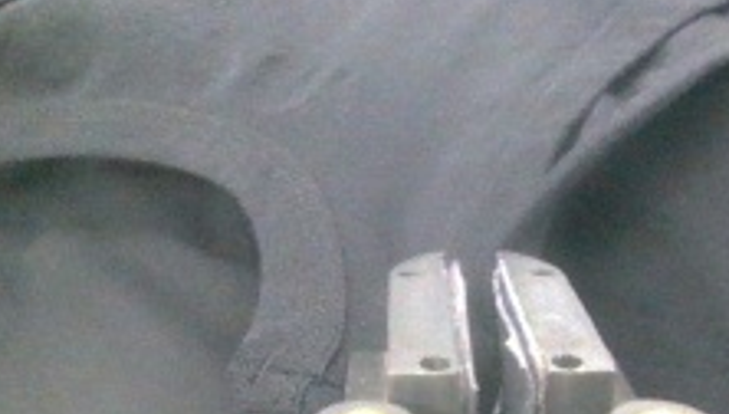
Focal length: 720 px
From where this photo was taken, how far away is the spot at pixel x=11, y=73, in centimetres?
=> About 20.6cm.
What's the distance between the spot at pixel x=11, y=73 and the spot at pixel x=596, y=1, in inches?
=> About 6.8in.
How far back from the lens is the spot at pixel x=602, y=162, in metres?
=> About 0.179m.
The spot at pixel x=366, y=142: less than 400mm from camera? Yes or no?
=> Yes.
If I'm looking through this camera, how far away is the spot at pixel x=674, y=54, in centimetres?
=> About 19.5cm.
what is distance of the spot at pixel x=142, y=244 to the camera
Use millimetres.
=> About 196mm.
